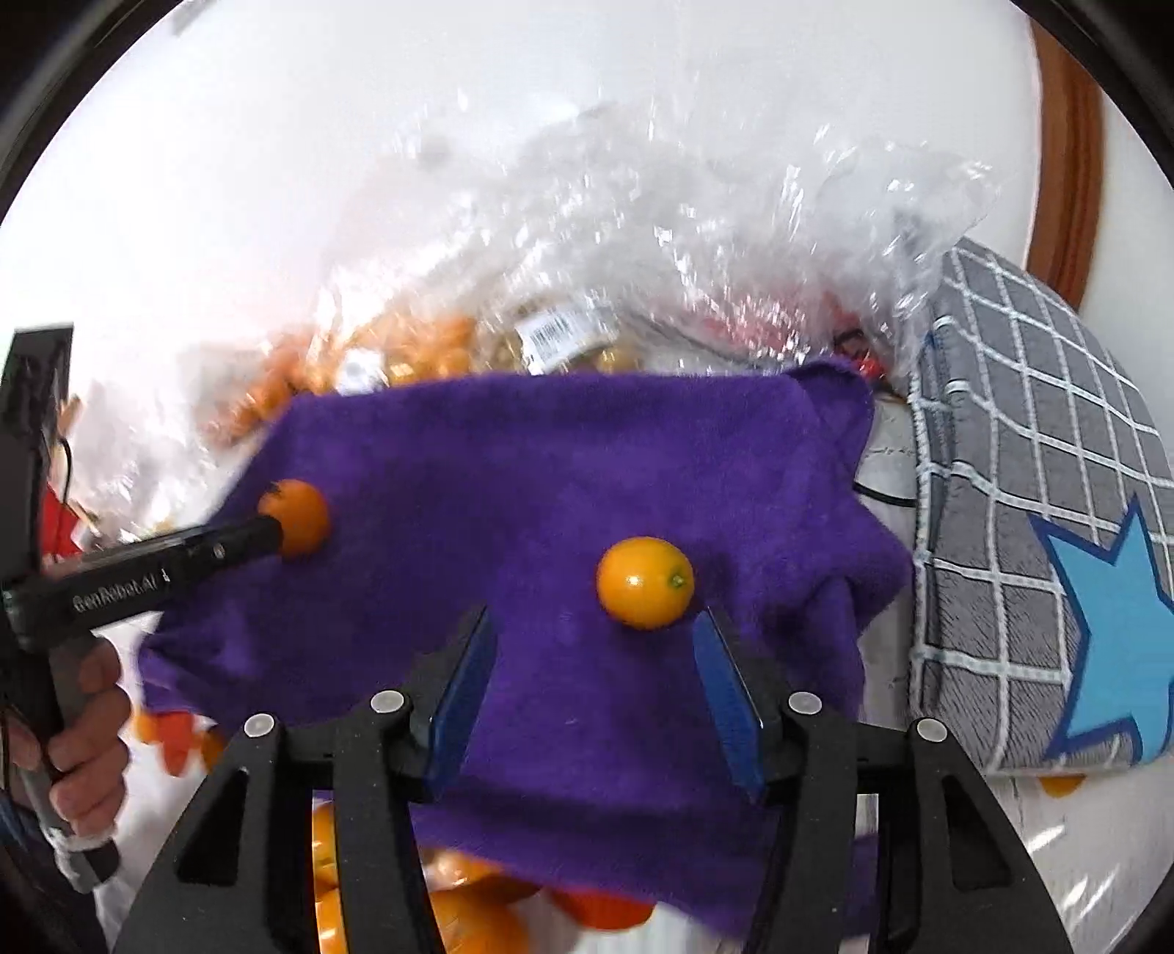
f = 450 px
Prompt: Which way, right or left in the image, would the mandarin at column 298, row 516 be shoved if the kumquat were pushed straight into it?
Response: left

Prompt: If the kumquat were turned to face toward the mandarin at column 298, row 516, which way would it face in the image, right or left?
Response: left

